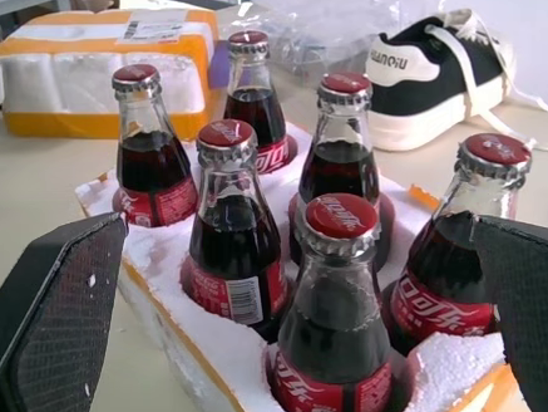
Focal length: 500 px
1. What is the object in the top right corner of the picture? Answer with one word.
Shoe
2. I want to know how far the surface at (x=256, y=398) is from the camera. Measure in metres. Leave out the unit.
0.208
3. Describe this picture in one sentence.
Six glass bottles of dark soda with red caps stand in a white foam holder between two black gripper fingers, with a sneaker and a taped package behind them.
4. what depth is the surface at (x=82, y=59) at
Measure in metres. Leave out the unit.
0.521
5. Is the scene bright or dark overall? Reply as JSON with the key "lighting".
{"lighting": "bright"}
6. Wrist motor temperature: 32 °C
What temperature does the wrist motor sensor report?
32 °C
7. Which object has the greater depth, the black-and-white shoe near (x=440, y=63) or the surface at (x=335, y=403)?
black-and-white shoe near (x=440, y=63)
